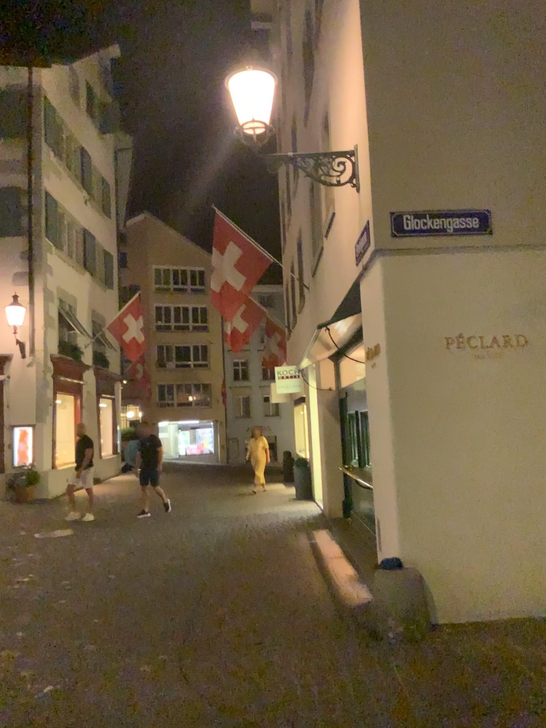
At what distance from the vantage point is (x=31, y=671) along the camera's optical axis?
402 centimetres

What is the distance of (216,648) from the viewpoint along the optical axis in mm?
4309

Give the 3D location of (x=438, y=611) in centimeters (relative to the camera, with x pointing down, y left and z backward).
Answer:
(207, -135, -493)

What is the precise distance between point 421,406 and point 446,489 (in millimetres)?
677

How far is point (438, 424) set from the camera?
15.9 feet

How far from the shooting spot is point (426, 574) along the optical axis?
492cm

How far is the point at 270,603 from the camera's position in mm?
4973

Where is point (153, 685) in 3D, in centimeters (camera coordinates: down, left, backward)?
(211, 76, -389)

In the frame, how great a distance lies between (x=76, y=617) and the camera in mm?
4828

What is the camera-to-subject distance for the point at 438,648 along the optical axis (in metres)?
4.15

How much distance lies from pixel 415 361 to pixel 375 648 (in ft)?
7.11

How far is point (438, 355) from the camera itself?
4.92 metres

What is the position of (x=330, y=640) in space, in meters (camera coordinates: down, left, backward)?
(2.02, -0.41, -4.31)

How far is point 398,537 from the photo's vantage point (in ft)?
16.3
